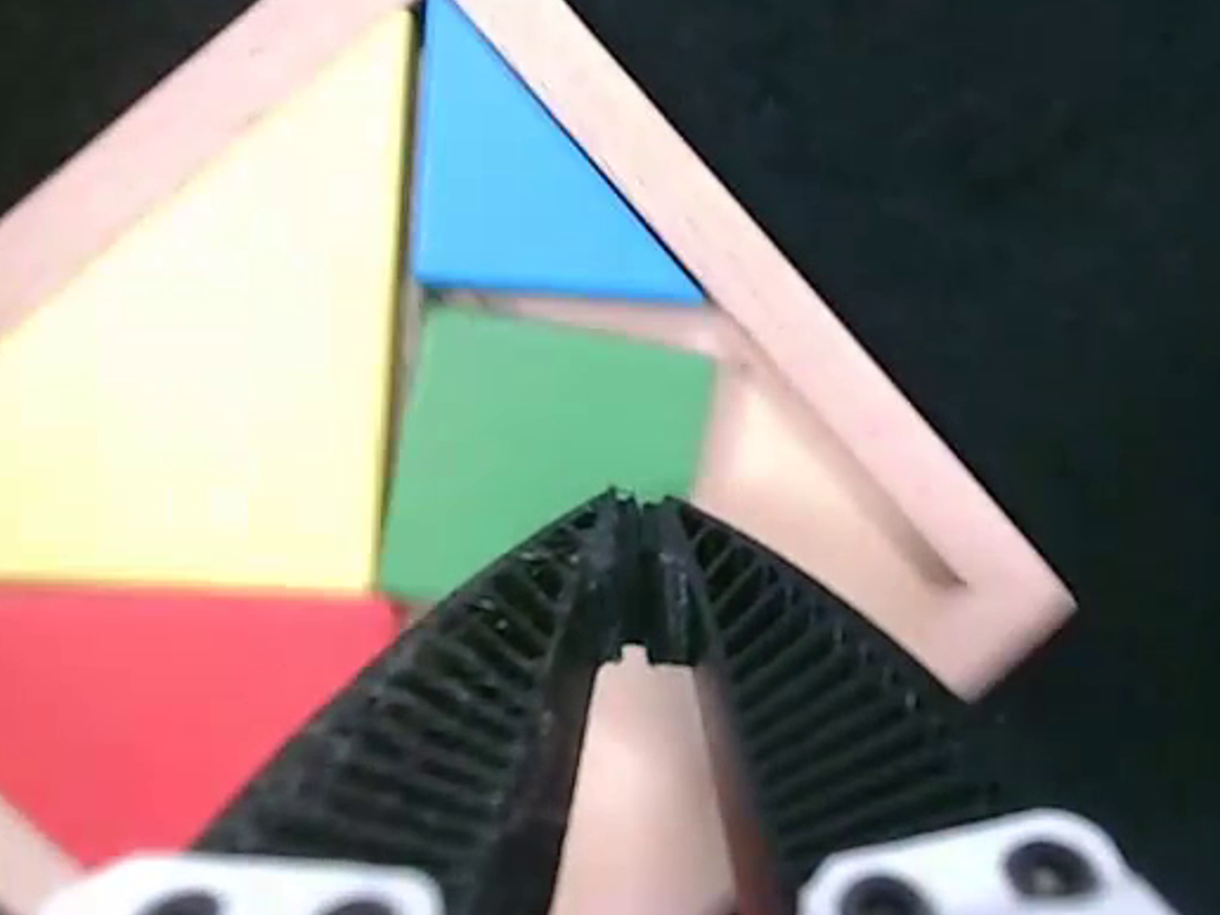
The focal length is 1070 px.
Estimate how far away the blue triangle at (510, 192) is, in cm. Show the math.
Physical size ~ 2.5 cm
Edges: (413, 276), (573, 139)
Size in the image = sqrt((573 - 413)**2 + (276 - 139)**2) = 211 px
Distance from the camera = focal length * physical size / size in the image = 1070 * 2.5 / 211 = 12.7 cm
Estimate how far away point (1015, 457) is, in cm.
14.3
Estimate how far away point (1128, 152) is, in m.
0.142
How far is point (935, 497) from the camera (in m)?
0.138
